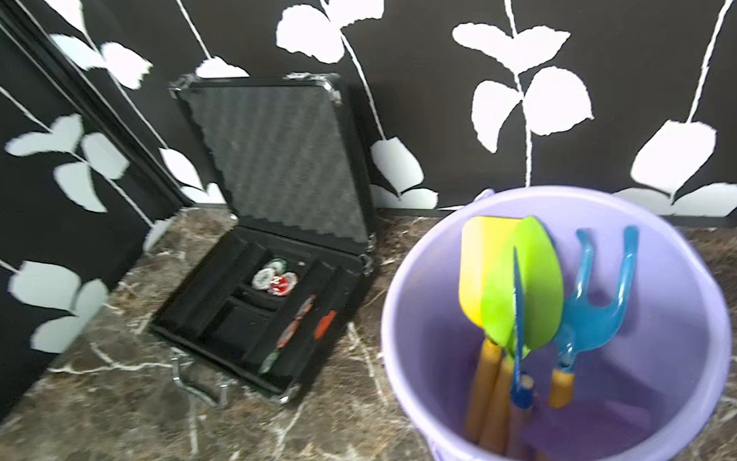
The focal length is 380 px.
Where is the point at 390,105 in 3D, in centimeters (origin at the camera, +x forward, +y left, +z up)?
(53.4, -3.3, 15.3)

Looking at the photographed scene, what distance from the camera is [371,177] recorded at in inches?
25.28

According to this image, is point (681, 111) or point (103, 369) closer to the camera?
point (681, 111)

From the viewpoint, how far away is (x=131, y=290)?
2.400 ft

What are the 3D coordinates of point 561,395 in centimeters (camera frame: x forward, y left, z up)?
(28.2, -15.8, -12.5)

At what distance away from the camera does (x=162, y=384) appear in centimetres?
55.4

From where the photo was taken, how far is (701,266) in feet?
0.69

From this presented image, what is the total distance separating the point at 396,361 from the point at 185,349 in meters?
0.40

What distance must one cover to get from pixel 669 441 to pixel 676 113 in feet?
1.19

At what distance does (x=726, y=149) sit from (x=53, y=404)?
3.090ft

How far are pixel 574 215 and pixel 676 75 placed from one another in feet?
0.71

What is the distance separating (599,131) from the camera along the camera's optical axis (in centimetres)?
43.5

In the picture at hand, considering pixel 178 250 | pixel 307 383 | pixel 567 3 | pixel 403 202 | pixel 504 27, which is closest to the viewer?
pixel 567 3

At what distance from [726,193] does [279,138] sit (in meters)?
0.56

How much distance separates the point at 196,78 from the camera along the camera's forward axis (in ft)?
1.85

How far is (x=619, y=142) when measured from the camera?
1.415 ft

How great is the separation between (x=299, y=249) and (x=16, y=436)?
46.8 cm

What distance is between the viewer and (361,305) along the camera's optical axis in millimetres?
520

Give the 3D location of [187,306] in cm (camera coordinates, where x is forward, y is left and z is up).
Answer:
(62.2, 27.3, -11.3)

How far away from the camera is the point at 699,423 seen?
160 mm

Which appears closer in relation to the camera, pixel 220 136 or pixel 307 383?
pixel 307 383

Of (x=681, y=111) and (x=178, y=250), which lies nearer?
(x=681, y=111)

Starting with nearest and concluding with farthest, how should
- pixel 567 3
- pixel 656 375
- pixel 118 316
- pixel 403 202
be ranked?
pixel 656 375
pixel 567 3
pixel 403 202
pixel 118 316
